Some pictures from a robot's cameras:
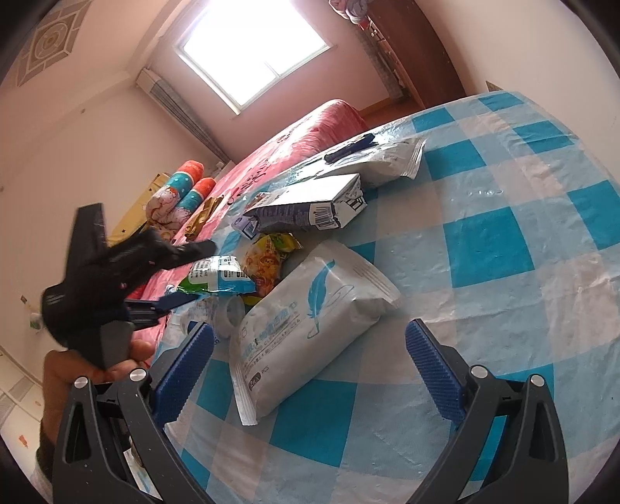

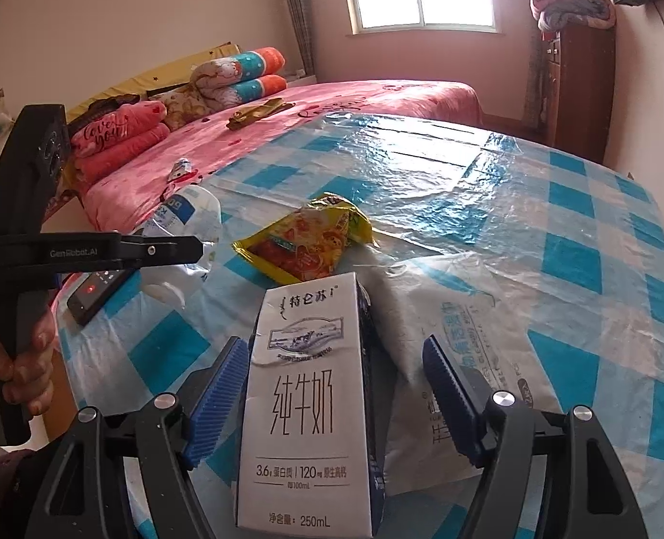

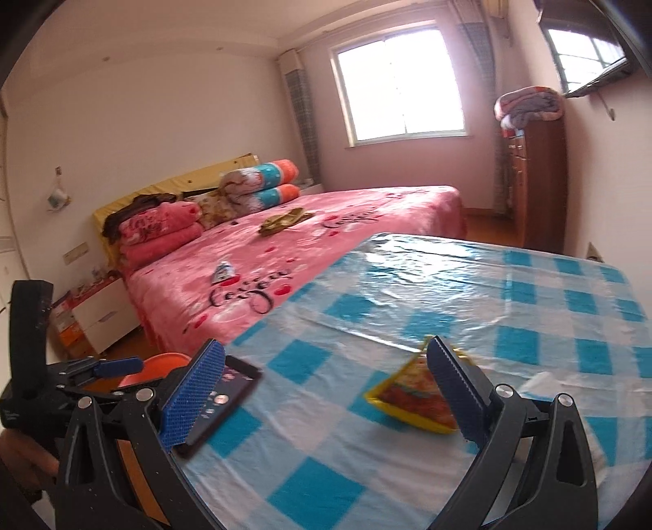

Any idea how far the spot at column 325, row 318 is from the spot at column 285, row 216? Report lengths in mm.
About 1140 mm.
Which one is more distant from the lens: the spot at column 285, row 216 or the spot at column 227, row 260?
The spot at column 285, row 216, I'd say.
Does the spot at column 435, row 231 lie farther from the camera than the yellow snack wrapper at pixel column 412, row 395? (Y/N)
Y
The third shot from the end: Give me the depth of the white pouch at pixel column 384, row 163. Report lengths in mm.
About 202 mm.
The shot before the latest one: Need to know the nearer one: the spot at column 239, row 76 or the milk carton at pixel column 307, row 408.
It looks like the milk carton at pixel column 307, row 408 is nearer.
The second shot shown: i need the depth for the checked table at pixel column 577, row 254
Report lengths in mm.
Approximately 185 mm.
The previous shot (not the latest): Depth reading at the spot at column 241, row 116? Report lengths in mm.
It's 1158 mm away.
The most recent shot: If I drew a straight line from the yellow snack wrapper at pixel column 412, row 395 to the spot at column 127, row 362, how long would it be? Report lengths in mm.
~284 mm
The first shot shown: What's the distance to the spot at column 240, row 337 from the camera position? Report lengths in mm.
It's about 188 mm away.
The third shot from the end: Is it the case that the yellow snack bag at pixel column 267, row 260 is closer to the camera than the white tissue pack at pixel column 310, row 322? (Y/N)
N
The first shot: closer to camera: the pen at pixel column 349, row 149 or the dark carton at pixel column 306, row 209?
The dark carton is in front.
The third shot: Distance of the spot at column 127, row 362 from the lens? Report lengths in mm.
The camera is 190 mm from the spot at column 127, row 362.
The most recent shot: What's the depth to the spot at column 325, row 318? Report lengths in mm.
Close to 338 mm.
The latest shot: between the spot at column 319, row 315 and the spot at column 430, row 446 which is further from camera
The spot at column 319, row 315.
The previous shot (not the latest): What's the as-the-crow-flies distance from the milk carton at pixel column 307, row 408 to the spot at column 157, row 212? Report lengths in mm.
The distance is about 180 mm.
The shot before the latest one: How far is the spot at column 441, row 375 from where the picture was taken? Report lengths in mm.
Somewhere near 81 mm.
